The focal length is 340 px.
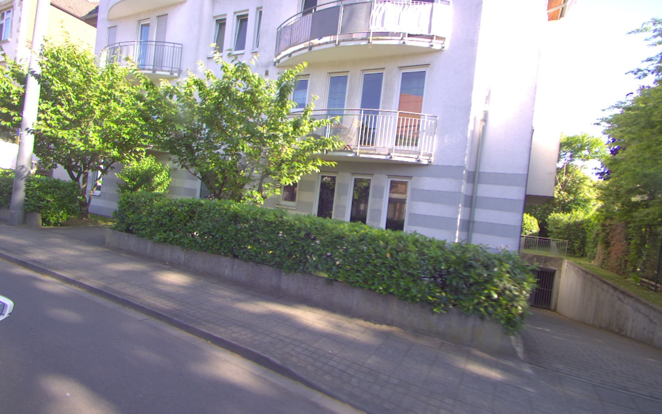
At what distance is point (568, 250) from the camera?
68.4ft

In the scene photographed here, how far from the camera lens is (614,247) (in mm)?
14790

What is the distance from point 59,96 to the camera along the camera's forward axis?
30.4 feet

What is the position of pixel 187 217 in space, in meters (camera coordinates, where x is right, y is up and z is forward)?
(-2.65, -0.01, 6.23)

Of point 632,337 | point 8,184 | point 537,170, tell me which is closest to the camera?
point 632,337

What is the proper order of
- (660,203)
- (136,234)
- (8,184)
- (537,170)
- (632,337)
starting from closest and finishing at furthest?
(136,234)
(632,337)
(8,184)
(660,203)
(537,170)

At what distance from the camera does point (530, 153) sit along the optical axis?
8.13 m

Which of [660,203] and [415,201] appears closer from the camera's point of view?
[415,201]

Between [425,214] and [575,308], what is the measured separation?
440 inches

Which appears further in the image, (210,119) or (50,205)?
(50,205)

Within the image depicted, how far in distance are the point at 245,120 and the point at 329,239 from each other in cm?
351

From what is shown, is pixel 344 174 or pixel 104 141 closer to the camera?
pixel 344 174

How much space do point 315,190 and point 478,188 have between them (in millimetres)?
4424

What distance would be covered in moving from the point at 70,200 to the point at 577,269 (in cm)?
1951

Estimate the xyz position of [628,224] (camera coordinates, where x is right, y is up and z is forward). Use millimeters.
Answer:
(11434, -319, 13170)

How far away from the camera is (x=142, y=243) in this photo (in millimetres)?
6836

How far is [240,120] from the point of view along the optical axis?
22.5ft

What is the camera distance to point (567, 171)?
27.9 m

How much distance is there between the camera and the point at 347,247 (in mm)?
4788

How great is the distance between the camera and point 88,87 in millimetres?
9562

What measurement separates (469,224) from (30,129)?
452 inches

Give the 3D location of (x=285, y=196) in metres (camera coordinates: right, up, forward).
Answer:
(-1.44, 0.59, 10.41)

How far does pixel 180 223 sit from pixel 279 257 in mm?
2285
